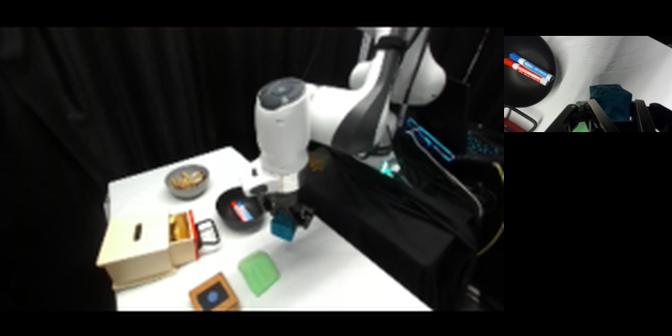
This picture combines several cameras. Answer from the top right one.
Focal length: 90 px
### Estimate the distance between the camera and the blue marker near x=531, y=68. Use centimetres.
23.3 cm.

### How far away from the viewer does the spot at x=583, y=100 sit? Use centimetres.
26.8 cm.

### Which is closer: the spot at x=550, y=68, the teal cube near x=611, y=101?
The teal cube near x=611, y=101.

### In terms of depth, which comes first from the camera: the spot at x=596, y=103 or the spot at x=657, y=69?
The spot at x=596, y=103.

### Estimate how far from the lens the spot at x=528, y=54 is. Use centimetres.
25.2 cm.

### From this vantage point, how far off is the spot at x=528, y=75? Use centimetres.
23.9 cm.

### How far would I have to move to get from the spot at x=657, y=69 to the blue marker near x=531, y=68 in a straight line? Use centimetres.
33.9 cm.

### Would the spot at x=667, y=94 be more than 40 cm from the camera in this shot? True or false?
False.

